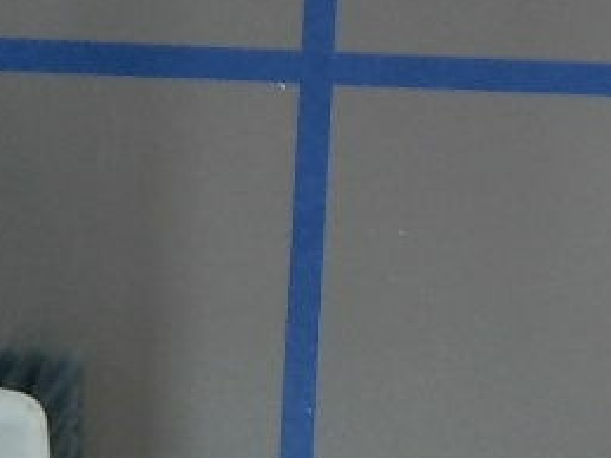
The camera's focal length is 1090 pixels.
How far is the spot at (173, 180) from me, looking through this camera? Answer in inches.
12.7 in.
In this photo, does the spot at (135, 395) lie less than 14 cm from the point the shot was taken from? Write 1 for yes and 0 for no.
0
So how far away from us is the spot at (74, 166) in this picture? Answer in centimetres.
32.2 cm.
